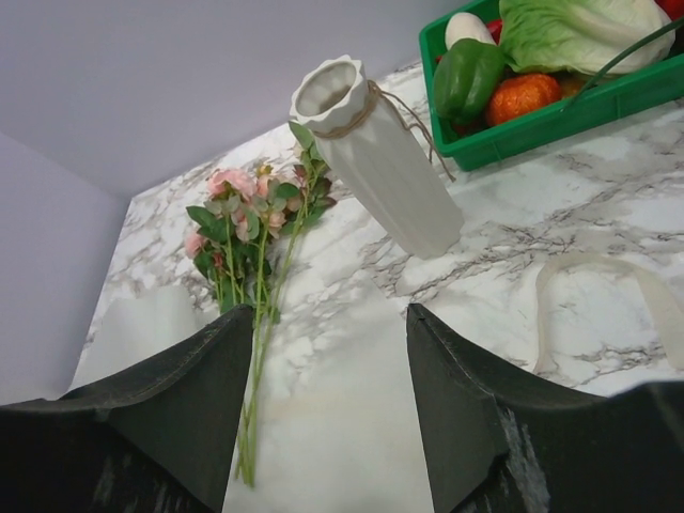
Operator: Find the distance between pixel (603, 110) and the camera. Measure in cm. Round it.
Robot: 44 cm from the camera.
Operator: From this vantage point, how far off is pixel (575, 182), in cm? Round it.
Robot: Approximately 45 cm.
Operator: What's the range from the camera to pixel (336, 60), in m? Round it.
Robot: I'd estimate 0.34 m.
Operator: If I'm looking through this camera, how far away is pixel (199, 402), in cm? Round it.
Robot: I'd estimate 9 cm.
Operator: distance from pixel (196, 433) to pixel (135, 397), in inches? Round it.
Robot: About 1 in, straight-line.
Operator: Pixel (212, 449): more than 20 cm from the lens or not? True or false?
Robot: false
